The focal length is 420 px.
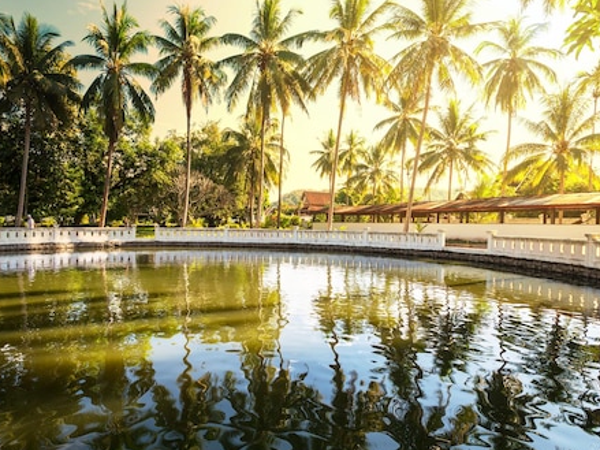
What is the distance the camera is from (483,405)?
4669mm

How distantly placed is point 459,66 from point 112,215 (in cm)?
2866

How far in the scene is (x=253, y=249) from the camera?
26.6 metres

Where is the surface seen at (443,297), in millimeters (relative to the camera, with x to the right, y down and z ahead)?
(3682, 1904, 11268)

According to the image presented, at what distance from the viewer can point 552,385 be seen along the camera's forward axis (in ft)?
17.6

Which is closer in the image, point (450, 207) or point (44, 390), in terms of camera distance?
point (44, 390)

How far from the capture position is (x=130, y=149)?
32.5 m

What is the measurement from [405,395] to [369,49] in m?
25.5

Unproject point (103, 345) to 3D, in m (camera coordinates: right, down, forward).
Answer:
(-3.09, 1.89, 6.16)

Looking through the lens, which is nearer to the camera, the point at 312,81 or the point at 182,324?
the point at 182,324

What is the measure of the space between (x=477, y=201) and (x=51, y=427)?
34721mm

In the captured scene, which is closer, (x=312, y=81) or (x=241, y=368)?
(x=241, y=368)

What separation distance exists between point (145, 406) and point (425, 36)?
84.4 ft

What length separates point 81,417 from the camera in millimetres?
3875

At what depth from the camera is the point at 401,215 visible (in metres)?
39.9

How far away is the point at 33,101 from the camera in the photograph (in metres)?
24.8

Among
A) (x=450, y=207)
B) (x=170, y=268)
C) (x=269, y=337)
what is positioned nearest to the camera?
(x=269, y=337)

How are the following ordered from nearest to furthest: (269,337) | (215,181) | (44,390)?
(44,390), (269,337), (215,181)

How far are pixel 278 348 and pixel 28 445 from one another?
3.68 m

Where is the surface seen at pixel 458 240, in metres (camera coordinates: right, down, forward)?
(12.22, 1.23, 34.11)

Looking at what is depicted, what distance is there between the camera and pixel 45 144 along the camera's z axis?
1115 inches

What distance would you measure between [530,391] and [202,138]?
150 ft

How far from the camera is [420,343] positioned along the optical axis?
22.7 ft
